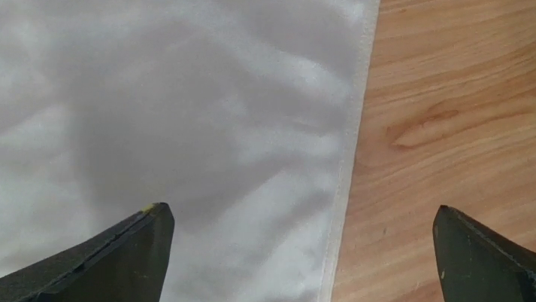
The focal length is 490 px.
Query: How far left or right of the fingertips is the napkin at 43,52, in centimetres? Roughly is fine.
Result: Left: 12cm.
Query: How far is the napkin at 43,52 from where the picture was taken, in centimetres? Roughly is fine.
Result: About 22cm.
